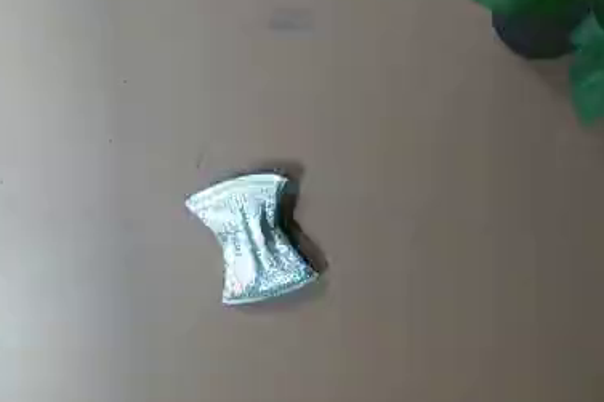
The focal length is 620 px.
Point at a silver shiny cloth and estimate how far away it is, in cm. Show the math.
Position in the image: (265, 268)
Endpoints: (233, 180), (269, 296)
Size in pixels = √((269 - 233)² + (296 - 180)²) = 121 px
Physical size ≈ 11.5 cm
Depth = focal length × physical size / size in pixels = 620 × 11.5 / 121 = 58.9 cm
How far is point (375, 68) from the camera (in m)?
0.565
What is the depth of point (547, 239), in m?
0.586
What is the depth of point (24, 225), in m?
0.602
